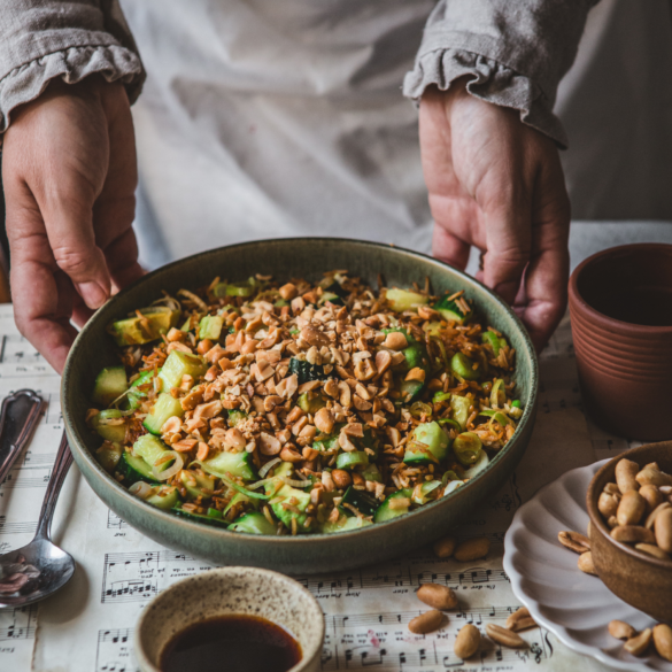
> How long is the whole peanut at (438, 596) please?
0.7 in
> Longest side of the bowl rim at (315, 535) — how long?
8.9 in
> Estimate the distance between the camera and the ruffled cuff at (486, 86).
25.5 in
